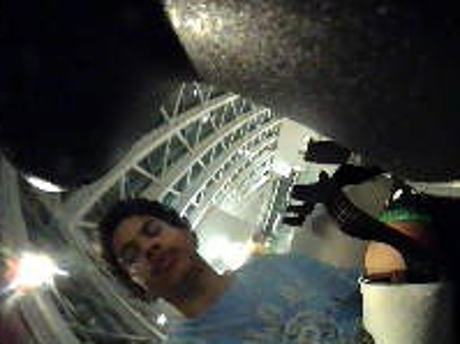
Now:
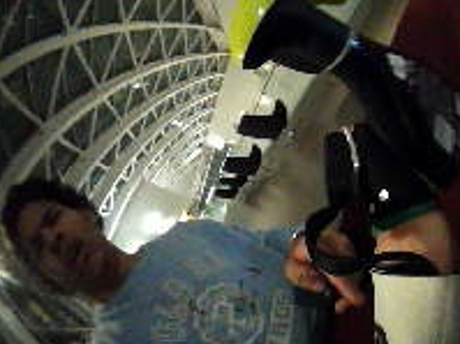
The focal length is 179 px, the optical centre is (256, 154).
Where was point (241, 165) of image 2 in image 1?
[308, 192]
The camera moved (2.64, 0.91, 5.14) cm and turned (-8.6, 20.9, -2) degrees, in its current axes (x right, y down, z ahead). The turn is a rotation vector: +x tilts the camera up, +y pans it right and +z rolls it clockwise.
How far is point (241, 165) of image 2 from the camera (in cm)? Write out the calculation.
In image 1: (308, 192)
Lens distortion: small
Corrected for the turn = (308, 192) rotated by (8.6, -20.9, 2) degrees = (240, 164)
Disparity in x = 240 - 241 = -1 px, too small to triangulate
Depth ≈ 314.6 cm
